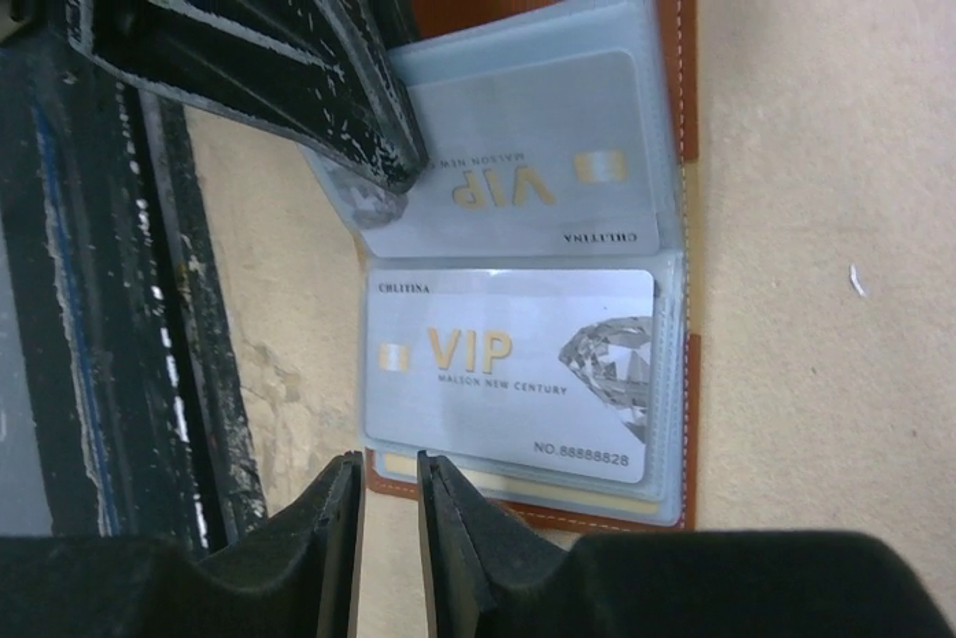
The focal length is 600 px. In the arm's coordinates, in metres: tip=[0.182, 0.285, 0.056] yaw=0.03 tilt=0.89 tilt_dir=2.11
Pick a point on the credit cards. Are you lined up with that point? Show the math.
Credit cards: at (506, 371)
Where the gripper would land if lowered vertically: (470, 450)
Gap right in the picture ≈ 0.017 m
Gap up in the picture ≈ 0.027 m
Picture right, in the arm's axes = (cos(yaw), sin(yaw)) = (cos(0.03), sin(0.03)) = (1.000, 0.030)
Picture up, in the arm's axes = (-sin(yaw), cos(yaw)) = (-0.030, 1.000)
Move = gap right · picture right + gap up · picture up = 0.017 · (1.000, 0.030) + 0.027 · (-0.030, 1.000) = (0.016, 0.028) m
Target = tip + move = (0.182, 0.285) + (0.016, 0.028) = (0.198, 0.313) m
Length of the move = √(0.016² + 0.028²) = 0.032 m
Lined up (within 0.02 m)? 0.032 ≥ 0.02, so no
